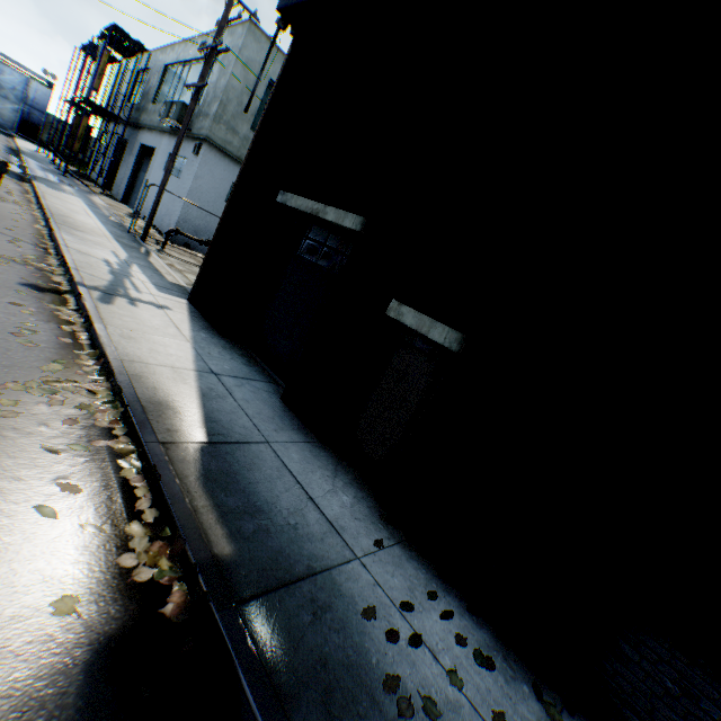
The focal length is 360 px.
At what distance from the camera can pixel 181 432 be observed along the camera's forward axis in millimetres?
4020

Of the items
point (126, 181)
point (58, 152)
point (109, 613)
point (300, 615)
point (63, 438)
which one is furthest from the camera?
point (58, 152)

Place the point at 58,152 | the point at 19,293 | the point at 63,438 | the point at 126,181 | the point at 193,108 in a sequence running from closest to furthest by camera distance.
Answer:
the point at 63,438 → the point at 19,293 → the point at 193,108 → the point at 126,181 → the point at 58,152

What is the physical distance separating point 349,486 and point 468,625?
192 cm

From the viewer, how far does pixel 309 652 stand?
2.44m

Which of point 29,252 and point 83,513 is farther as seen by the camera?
point 29,252

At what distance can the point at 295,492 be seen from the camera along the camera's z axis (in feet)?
13.1

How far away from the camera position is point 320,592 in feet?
9.62

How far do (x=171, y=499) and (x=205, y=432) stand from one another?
4.02 feet

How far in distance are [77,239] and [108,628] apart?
421 inches

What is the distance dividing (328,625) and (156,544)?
147 cm

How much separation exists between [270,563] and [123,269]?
8.89 m

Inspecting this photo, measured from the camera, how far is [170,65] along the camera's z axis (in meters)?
21.8

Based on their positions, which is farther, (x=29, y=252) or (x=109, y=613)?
(x=29, y=252)

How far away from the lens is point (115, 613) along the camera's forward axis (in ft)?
7.51

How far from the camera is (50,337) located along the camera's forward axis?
491cm

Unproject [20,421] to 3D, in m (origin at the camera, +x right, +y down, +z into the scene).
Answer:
(-3.14, 0.57, 3.34)

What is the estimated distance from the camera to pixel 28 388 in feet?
12.4

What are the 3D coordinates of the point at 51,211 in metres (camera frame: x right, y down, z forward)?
(-9.66, -4.66, 11.26)

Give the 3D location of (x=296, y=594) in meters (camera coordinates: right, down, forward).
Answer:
(-0.50, 1.82, 2.81)

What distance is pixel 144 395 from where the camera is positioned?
14.2 ft

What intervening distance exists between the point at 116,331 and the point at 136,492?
339cm

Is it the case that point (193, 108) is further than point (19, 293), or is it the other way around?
point (193, 108)
